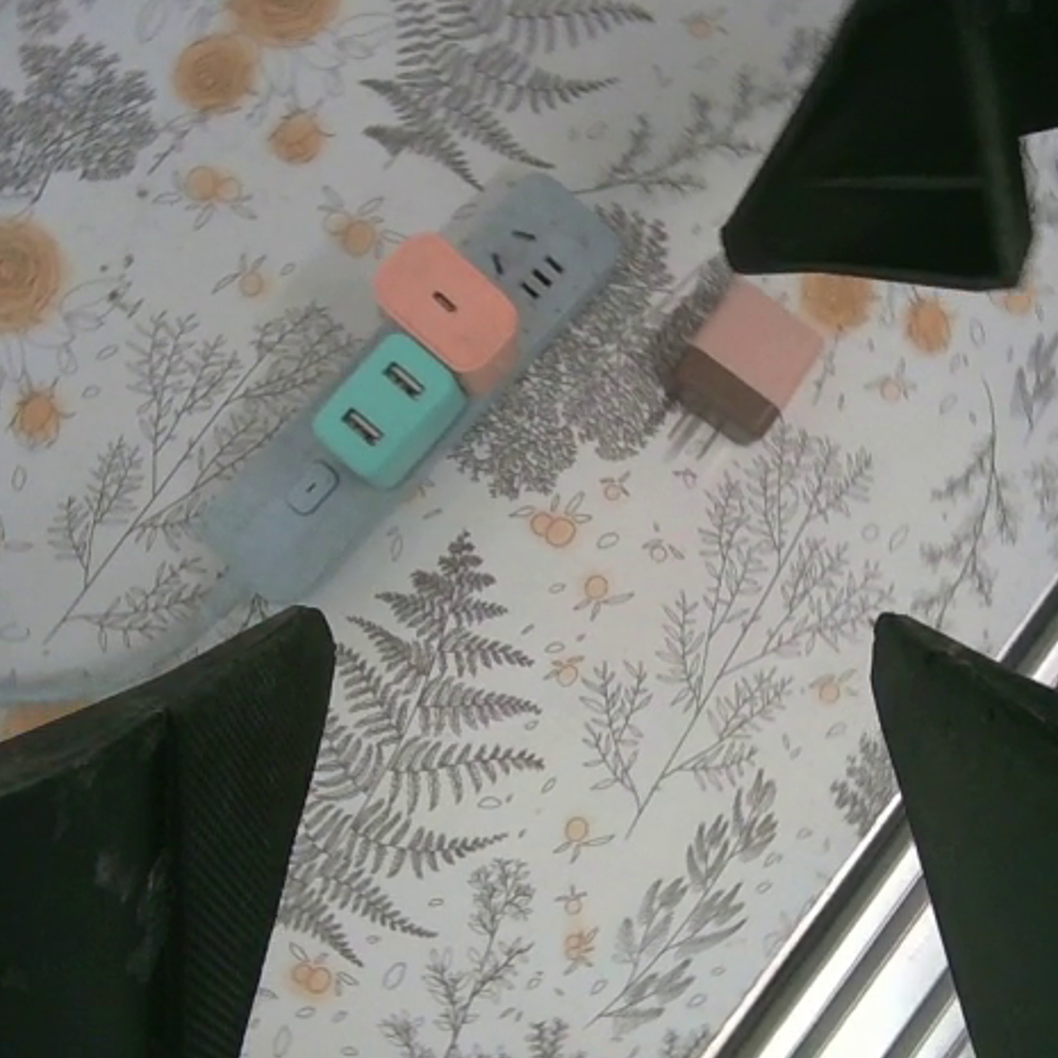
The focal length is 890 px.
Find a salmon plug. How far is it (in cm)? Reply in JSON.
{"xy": [453, 306], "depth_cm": 26.5}
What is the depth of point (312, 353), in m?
0.329
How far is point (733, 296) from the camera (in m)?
0.316
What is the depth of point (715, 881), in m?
0.330
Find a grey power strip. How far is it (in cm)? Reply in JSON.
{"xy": [551, 251], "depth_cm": 31.0}
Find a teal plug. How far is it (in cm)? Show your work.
Location: (392, 412)
Edges: (343, 463), (438, 359)
Apparent size = √((438 − 343)² + (463 − 359)²) = 141 px
True size ≈ 4.1 cm
Distance from the camera = focal length × true size / apparent size = 890 × 4.1 / 141 = 25.9 cm
